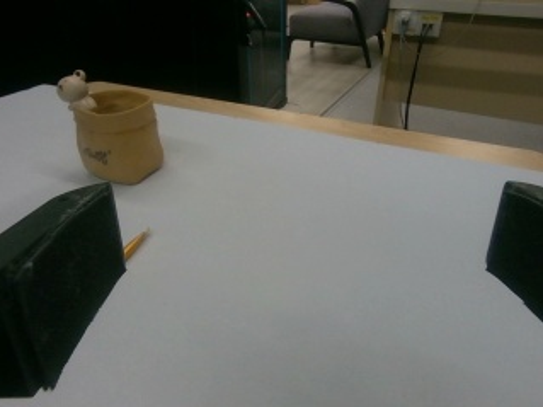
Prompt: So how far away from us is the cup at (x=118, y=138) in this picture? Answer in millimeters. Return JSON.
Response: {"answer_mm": 353}

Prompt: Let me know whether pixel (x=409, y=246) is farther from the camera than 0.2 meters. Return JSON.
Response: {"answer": true}

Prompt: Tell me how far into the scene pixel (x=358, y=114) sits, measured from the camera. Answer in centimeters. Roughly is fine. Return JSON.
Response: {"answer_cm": 235}

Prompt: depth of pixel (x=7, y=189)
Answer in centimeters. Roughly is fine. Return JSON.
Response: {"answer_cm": 38}

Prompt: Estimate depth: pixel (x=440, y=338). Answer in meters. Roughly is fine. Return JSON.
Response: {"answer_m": 0.22}

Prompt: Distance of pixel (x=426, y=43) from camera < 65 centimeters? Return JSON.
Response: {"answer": false}

